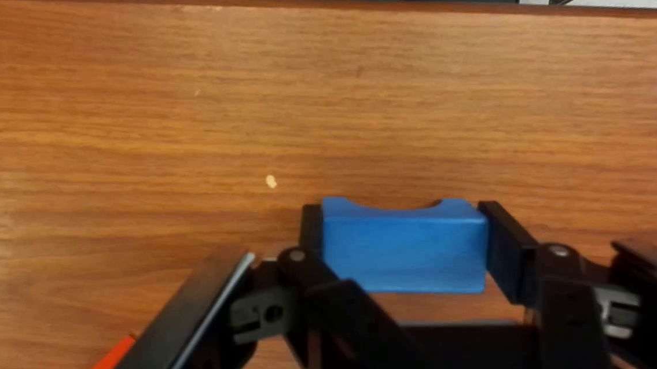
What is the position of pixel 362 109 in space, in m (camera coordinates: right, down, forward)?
(0.014, -0.031, 0.174)

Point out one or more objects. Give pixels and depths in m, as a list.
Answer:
- blue block (405, 255): 0.156 m

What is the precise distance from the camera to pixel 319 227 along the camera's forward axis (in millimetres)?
141

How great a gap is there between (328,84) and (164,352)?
0.120 metres

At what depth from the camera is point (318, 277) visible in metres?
0.110

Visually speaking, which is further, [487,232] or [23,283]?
[23,283]

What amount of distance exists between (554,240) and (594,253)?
1.8 cm

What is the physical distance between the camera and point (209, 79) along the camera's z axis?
0.574 ft

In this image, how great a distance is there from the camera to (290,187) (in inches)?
7.11

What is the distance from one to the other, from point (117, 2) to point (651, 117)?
8.75 inches

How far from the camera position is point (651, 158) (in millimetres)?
175

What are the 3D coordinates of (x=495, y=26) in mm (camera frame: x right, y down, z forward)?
(67, -63, 169)

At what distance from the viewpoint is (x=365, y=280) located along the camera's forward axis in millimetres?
159

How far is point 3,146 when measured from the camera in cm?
18.1

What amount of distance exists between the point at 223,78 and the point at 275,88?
0.022m

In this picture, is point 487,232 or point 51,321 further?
point 51,321

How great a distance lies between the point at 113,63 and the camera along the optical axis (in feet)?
0.575
